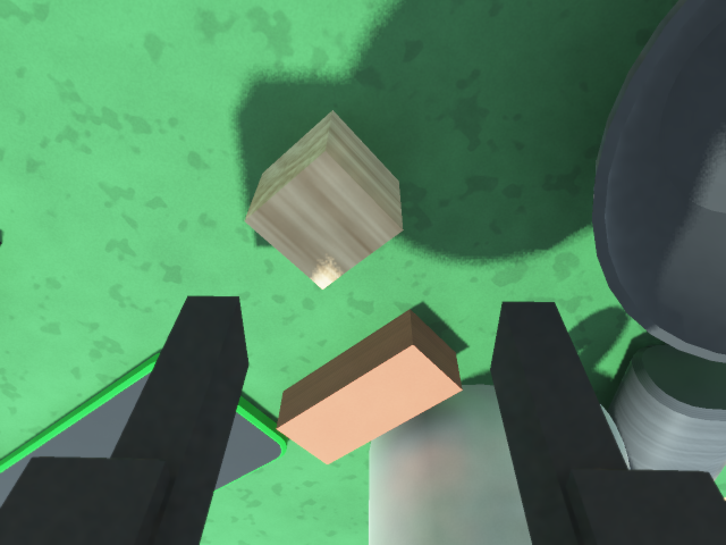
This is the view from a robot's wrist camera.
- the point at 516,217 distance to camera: 18 centimeters
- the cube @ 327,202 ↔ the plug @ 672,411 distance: 14 centimeters
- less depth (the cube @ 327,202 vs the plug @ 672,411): the cube
